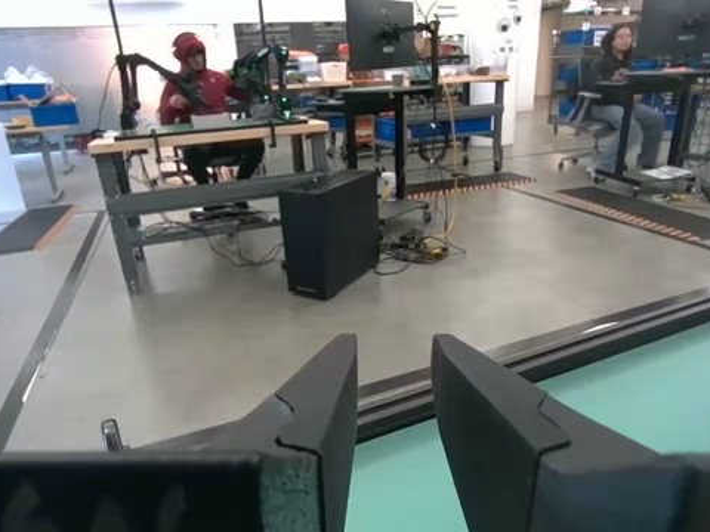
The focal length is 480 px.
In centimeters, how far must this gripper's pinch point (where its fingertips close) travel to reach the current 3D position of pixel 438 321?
219.1

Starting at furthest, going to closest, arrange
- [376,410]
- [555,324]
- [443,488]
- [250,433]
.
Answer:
1. [555,324]
2. [376,410]
3. [443,488]
4. [250,433]

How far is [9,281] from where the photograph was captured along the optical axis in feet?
9.656

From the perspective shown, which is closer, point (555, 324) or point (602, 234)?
point (555, 324)

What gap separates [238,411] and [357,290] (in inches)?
42.75

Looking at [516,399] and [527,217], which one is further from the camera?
[527,217]

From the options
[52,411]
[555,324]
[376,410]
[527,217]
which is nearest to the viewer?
[376,410]

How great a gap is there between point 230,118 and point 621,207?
303.5 cm

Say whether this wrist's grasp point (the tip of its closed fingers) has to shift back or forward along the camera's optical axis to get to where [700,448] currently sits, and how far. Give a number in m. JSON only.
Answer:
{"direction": "forward", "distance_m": 0.204}

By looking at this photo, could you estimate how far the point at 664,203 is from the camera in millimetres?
3749

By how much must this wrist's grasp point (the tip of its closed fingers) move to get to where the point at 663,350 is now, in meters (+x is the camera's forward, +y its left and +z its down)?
(0.309, -0.262, 0.055)

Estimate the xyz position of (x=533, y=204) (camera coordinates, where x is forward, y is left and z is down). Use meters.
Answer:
(3.937, -1.463, -0.504)

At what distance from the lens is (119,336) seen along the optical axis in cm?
225.7

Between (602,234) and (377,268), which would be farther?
(602,234)

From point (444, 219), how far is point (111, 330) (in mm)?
2422

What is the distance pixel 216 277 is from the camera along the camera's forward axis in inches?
113.44

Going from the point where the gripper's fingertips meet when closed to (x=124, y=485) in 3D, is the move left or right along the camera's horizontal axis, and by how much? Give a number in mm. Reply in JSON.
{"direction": "left", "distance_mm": 27}

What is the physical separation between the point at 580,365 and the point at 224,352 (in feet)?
6.124

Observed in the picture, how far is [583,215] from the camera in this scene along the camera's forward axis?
11.855ft

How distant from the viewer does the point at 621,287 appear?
247.8 cm

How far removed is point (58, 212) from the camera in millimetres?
4353

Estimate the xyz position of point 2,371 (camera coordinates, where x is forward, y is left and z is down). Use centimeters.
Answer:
(200.8, 150.5, 45.1)

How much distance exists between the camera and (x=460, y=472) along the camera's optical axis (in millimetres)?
86

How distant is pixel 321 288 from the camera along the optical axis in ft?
8.180

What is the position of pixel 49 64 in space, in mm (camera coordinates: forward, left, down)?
(4367, 2814, -1861)

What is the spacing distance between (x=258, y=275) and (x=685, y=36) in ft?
12.152

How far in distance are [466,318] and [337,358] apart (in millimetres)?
2255
